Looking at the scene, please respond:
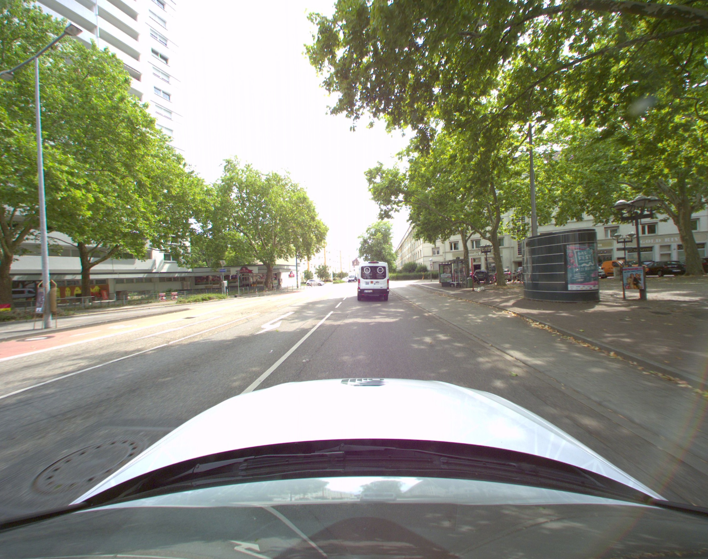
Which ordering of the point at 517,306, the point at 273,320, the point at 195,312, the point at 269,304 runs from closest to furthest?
the point at 273,320
the point at 517,306
the point at 195,312
the point at 269,304

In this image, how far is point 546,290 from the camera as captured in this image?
35.6 feet

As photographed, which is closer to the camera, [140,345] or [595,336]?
[595,336]

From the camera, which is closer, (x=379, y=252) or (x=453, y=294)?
(x=453, y=294)

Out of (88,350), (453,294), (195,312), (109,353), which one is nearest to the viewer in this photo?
(109,353)

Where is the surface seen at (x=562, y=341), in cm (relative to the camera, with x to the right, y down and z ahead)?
(452, 139, 589)

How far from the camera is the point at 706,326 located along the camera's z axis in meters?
5.74

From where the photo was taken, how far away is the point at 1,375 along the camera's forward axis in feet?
16.5

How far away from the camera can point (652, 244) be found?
35805 mm

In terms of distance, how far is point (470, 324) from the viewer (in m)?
8.04

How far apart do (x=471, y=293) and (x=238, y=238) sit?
24992 millimetres

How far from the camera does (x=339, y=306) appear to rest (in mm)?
14082

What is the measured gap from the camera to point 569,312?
27.4 ft

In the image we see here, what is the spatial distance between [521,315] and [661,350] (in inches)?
183

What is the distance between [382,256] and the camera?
7237 cm

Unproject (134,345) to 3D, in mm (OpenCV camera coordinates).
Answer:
(-5889, 1766, 6953)

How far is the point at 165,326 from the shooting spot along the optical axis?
10.5 metres

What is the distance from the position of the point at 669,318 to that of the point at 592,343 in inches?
132

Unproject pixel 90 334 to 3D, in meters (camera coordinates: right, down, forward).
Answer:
(-9.21, 1.92, 9.08)

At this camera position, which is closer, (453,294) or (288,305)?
(288,305)

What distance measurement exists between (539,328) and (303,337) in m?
6.39

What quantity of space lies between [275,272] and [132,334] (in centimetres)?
3843

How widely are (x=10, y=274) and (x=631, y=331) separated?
34405 mm
